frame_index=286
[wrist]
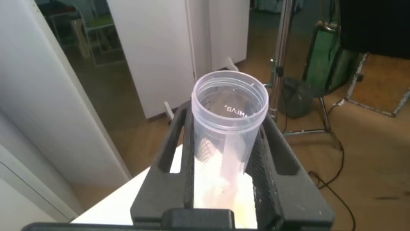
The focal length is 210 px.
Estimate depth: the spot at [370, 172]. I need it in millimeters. 1047 millimeters
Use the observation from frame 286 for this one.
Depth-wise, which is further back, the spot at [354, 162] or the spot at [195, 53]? the spot at [195, 53]
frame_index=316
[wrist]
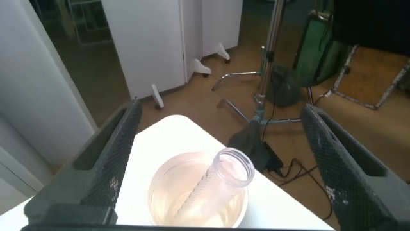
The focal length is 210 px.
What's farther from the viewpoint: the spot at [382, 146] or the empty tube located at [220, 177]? the spot at [382, 146]
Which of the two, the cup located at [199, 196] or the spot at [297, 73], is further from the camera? the spot at [297, 73]
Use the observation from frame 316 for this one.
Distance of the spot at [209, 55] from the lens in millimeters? 1856 millimeters
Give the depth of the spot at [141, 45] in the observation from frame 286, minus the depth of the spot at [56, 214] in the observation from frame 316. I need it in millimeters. 1058 millimeters
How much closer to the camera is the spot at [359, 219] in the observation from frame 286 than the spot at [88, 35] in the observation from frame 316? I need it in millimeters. 1239 millimeters
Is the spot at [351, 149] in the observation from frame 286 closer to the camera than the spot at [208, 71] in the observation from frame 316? yep
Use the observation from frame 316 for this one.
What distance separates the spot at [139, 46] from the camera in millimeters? 1162 millimeters
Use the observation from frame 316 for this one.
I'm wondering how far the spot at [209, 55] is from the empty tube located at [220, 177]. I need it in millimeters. 1805 millimeters
